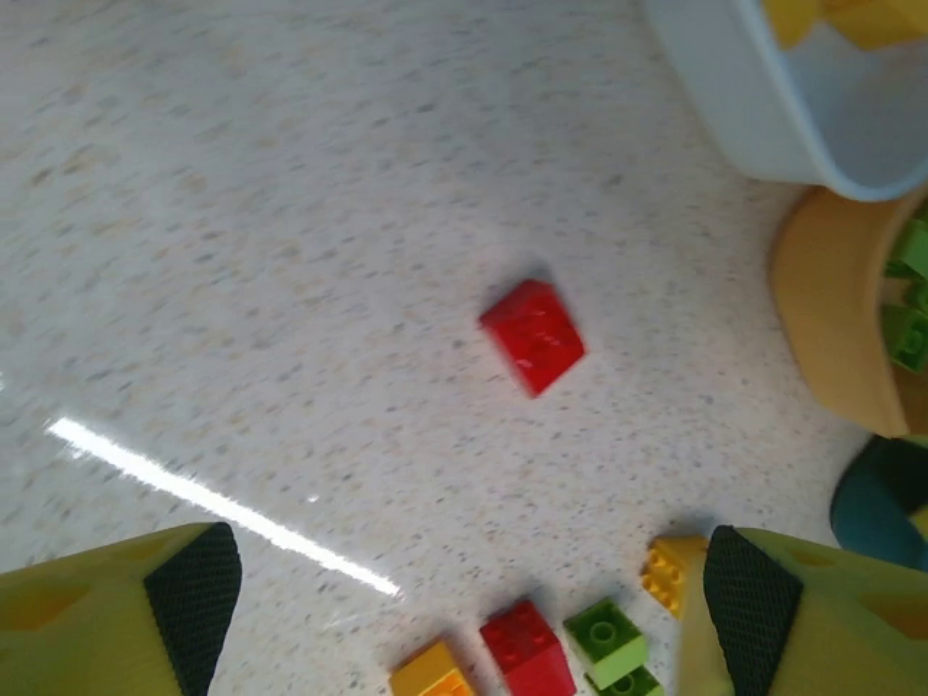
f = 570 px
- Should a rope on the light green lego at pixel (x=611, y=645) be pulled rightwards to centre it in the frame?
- no
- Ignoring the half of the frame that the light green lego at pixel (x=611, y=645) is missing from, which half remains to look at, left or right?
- right
